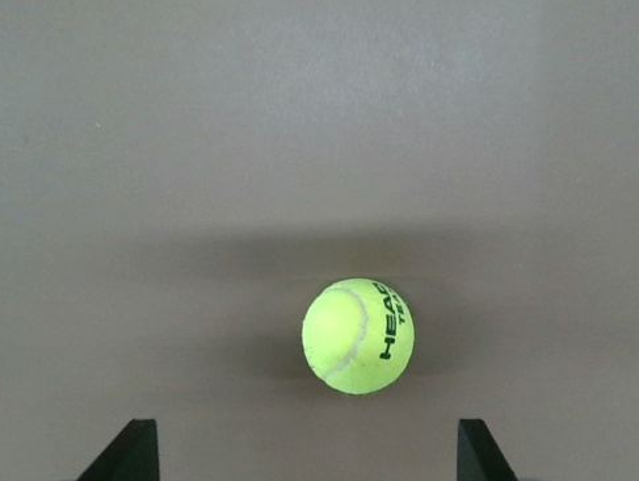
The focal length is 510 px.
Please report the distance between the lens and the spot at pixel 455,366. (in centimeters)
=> 33.2
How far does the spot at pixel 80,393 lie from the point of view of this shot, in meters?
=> 0.349
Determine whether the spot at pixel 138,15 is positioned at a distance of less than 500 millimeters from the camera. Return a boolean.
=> true
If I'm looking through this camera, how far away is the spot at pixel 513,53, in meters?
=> 0.294
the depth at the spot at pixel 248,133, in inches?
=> 12.3
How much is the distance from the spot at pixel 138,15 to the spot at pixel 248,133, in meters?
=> 0.094
